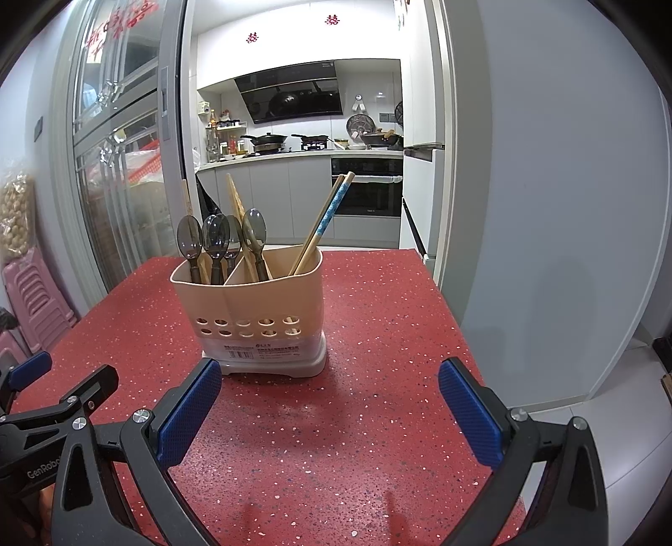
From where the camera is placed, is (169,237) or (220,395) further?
(169,237)

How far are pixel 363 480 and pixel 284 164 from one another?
205.1cm

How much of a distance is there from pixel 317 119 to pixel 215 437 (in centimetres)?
246.9

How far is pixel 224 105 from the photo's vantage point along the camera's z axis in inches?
79.02

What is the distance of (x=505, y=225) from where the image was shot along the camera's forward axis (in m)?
0.40

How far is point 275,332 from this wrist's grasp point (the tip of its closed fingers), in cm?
14.1

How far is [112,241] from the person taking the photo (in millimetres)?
764

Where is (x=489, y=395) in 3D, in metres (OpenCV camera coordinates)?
(0.057, 0.039, 0.073)

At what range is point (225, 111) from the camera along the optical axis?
203.4 centimetres

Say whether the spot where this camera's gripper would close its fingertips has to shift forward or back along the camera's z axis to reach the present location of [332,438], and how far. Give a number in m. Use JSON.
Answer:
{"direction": "forward", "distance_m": 0.089}

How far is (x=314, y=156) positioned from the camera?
1.77 metres

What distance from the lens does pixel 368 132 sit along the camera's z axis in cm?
198.2

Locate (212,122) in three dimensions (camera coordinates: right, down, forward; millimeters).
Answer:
(-1143, -1611, 1958)

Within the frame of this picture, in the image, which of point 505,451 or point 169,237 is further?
point 169,237

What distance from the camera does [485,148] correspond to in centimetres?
34.1

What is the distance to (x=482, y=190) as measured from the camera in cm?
38.2

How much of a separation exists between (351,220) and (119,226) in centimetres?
162.6

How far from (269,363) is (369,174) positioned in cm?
179.3

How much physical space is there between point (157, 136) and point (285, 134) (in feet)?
6.28

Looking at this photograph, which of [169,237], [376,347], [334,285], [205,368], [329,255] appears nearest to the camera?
[205,368]

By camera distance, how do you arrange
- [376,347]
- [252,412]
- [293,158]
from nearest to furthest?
[252,412] < [376,347] < [293,158]

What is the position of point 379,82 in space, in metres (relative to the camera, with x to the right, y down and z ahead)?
(0.447, -1.812, 1.730)

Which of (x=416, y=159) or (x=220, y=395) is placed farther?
(x=416, y=159)

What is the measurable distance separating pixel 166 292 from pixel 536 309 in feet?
2.76

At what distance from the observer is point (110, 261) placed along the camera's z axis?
2.774ft

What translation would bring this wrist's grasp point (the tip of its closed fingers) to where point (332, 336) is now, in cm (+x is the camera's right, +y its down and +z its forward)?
(0.2, 3.1, 22.4)

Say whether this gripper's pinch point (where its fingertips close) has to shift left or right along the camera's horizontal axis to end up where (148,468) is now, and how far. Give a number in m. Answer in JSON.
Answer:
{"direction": "left", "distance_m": 0.045}
